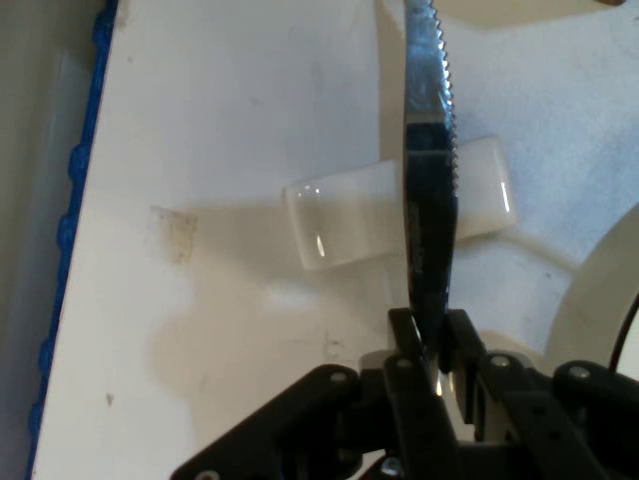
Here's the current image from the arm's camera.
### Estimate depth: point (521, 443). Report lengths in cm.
10.3

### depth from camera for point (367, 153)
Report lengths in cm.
21.8

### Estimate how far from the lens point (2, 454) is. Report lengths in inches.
18.3

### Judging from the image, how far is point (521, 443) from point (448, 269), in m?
0.071

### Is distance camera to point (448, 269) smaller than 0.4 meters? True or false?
True

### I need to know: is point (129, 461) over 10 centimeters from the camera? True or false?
True

